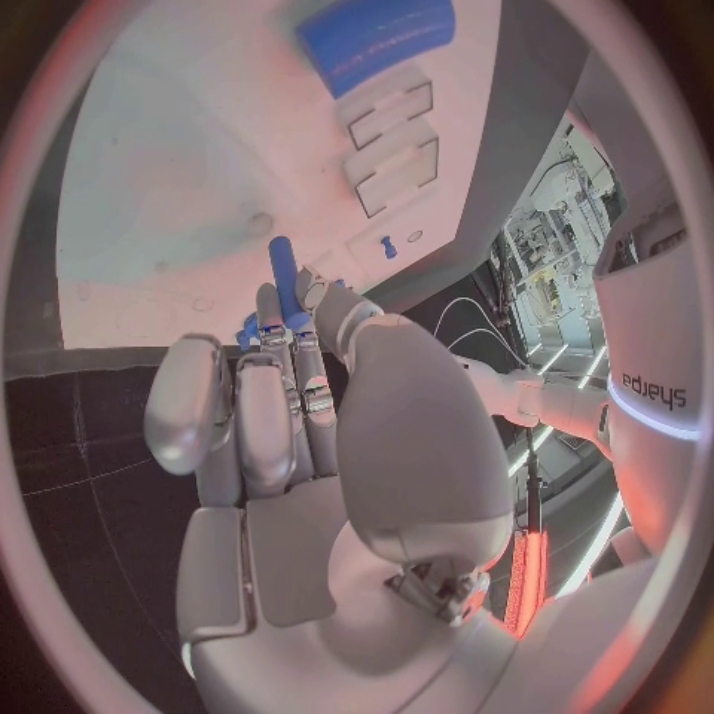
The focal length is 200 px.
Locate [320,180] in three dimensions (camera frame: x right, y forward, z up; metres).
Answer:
(-0.021, 0.125, 0.103)

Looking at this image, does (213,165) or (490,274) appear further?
(490,274)

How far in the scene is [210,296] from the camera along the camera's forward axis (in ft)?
0.572

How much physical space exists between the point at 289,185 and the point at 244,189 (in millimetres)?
31

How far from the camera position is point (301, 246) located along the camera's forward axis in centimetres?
18.1

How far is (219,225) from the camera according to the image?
114 mm

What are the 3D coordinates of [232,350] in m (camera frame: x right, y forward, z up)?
(-0.211, 0.327, 0.008)

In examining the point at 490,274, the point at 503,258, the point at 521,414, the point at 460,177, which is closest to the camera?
the point at 460,177

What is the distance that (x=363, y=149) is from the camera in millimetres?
104

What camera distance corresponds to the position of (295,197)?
5.05 inches

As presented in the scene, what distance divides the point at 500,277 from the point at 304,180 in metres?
0.791

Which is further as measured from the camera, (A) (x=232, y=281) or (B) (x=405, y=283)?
(B) (x=405, y=283)

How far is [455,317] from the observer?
697 millimetres

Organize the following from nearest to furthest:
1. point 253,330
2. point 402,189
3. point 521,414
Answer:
point 402,189 < point 253,330 < point 521,414

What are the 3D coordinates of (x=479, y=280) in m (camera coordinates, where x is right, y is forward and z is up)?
(0.512, 0.675, 0.239)

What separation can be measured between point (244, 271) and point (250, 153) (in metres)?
0.101

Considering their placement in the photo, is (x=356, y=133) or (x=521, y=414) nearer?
(x=356, y=133)

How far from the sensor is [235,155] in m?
0.081

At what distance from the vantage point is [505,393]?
0.385 metres

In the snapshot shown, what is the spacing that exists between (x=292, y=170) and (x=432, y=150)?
0.335 feet

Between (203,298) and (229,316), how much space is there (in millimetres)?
56

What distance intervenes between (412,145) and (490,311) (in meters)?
0.755

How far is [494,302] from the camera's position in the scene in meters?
0.660
